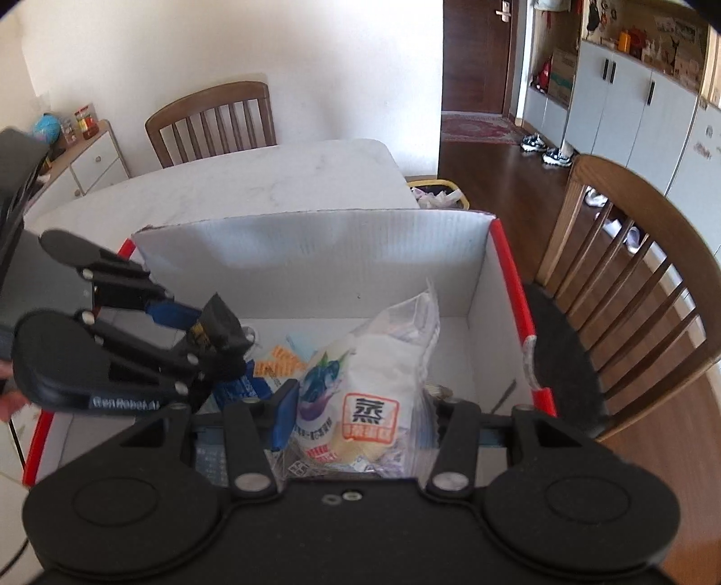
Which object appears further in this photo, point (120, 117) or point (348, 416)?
point (120, 117)

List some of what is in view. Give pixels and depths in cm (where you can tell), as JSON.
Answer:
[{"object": "table", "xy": [270, 179], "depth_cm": 45.7}, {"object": "yellow bin", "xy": [439, 193], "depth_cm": 120.3}, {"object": "clear blueberry cake packet", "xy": [360, 383]}]

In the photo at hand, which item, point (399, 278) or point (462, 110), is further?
point (462, 110)

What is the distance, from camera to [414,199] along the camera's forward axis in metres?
0.40

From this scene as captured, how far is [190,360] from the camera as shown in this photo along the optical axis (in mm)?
159

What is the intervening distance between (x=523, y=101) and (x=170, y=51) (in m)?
2.66

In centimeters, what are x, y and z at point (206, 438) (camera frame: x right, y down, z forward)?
(-4.1, 3.7, 8.3)

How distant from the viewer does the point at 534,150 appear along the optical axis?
2014 mm

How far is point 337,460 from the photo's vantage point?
0.320 ft

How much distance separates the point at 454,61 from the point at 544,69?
2.494 feet

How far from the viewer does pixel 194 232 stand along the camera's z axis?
221 mm

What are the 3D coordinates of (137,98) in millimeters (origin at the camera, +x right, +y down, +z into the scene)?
(-815, -790, 881)

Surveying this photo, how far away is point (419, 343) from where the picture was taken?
4.33 inches

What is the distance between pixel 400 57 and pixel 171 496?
49.02 inches

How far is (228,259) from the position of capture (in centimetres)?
24.1

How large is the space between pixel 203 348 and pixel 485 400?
18.5cm

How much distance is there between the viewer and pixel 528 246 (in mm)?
1455

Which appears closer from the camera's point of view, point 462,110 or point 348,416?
point 348,416
